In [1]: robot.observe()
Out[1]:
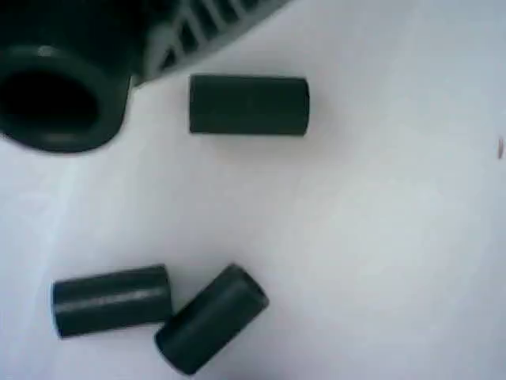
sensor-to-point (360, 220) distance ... 0.156 m.
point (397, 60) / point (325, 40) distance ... 0.029 m.
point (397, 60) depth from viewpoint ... 0.132 m.
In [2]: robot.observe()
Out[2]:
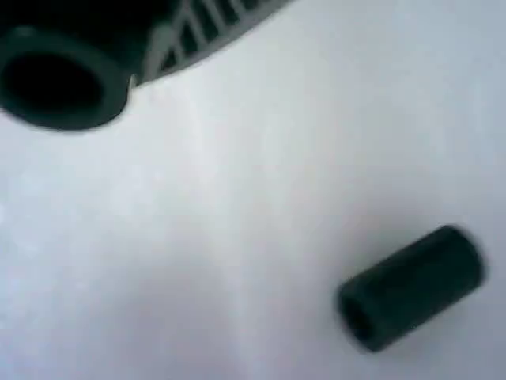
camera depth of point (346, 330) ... 0.097 m.
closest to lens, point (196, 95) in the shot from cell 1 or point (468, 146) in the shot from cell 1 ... Point (196, 95) in the shot from cell 1.
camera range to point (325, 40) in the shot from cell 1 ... 0.127 m.
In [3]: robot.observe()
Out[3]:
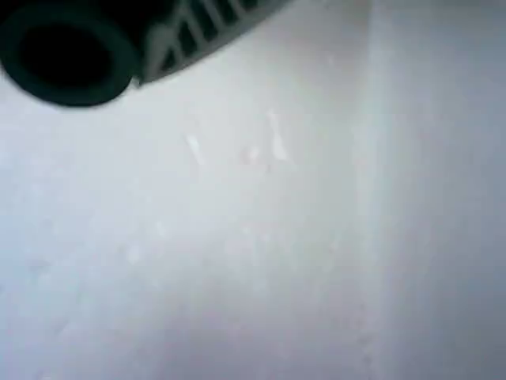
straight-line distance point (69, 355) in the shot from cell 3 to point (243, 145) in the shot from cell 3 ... 0.081 m.
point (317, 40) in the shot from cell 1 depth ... 0.127 m.
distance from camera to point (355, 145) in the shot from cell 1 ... 0.144 m.
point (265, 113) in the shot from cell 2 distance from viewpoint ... 0.097 m.
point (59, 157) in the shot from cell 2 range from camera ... 0.081 m.
